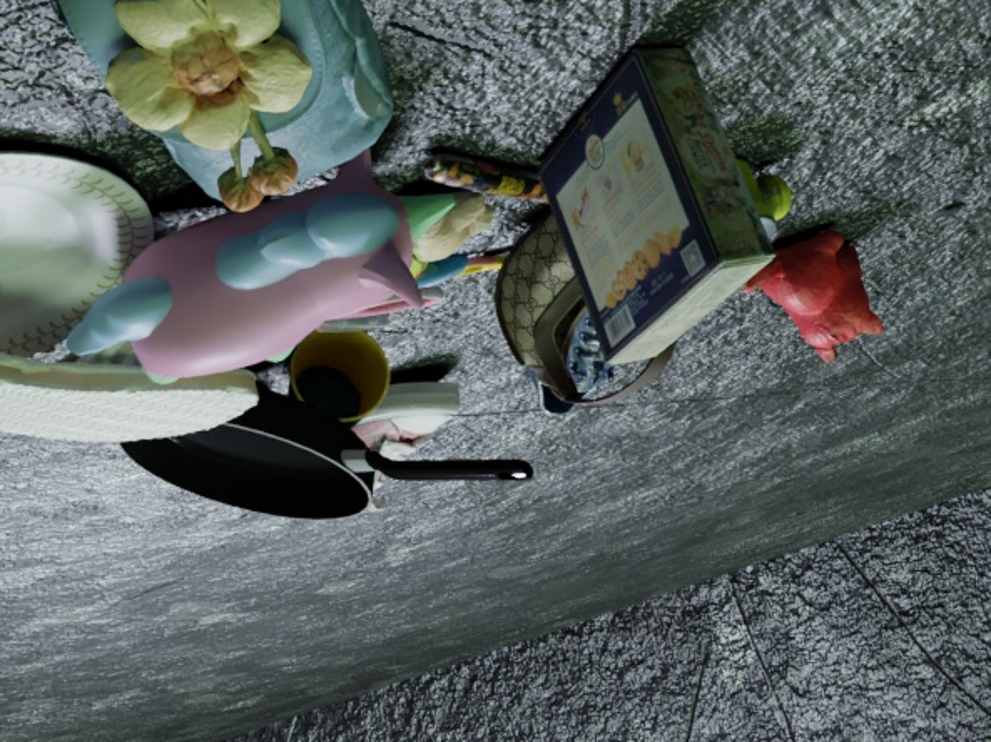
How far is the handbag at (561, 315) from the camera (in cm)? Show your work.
Edges: (508, 251), (637, 392)
Real span ≈ 13.3 cm
Apparent span = √((637 − 508)² + (392 − 251)²) = 191 px
Focal length ≈ 1530 px
Distance = focal length × real span / apparent span = 1530 × 13.3 / 191 = 106.5 cm
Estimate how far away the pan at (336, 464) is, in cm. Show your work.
Edges: (122, 446), (531, 475)
Real span ≈ 30.8 cm
Apparent span = √((531 − 122)² + (475 − 446)²) = 410 px
Distance = focal length × real span / apparent span = 1530 × 30.8 / 410 = 114.9 cm
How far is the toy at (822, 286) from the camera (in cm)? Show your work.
Edges: (776, 247), (879, 334)
Real span ≈ 11.1 cm
Apparent span = √((879 − 776)² + (334 − 247)²) = 135 px
Distance = focal length × real span / apparent span = 1530 × 11.1 / 135 = 125.8 cm
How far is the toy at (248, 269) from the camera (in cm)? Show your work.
Edges: (67, 345), (410, 225)
Real span ≈ 21.6 cm
Apparent span = √((410 − 67)² + (345 − 225)²) = 363 px
Distance = focal length × real span / apparent span = 1530 × 21.6 / 363 = 91.0 cm
